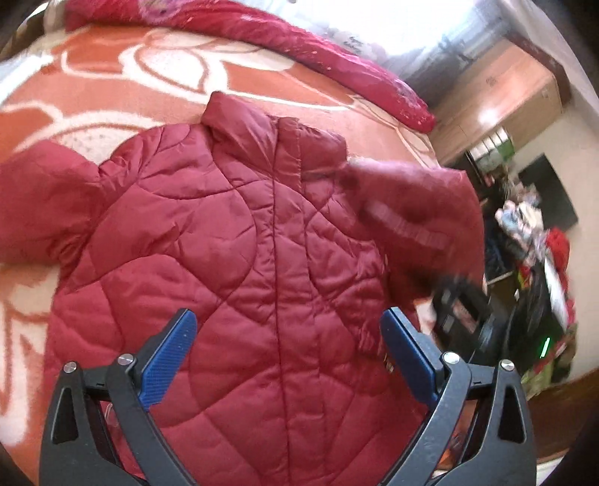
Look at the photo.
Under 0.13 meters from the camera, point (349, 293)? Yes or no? No.
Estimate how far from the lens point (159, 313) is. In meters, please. 0.172 meters.
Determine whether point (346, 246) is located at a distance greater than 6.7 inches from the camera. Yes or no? Yes.
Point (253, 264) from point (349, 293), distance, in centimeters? 12.8 centimeters.
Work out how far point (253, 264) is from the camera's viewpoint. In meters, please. 0.245 meters.
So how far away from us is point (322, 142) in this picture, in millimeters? 355 millimeters.
